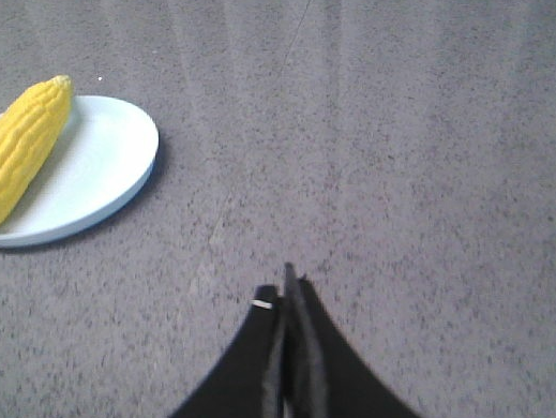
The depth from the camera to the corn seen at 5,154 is 398mm.
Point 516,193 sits 398mm from the camera.
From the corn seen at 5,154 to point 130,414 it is 223mm.
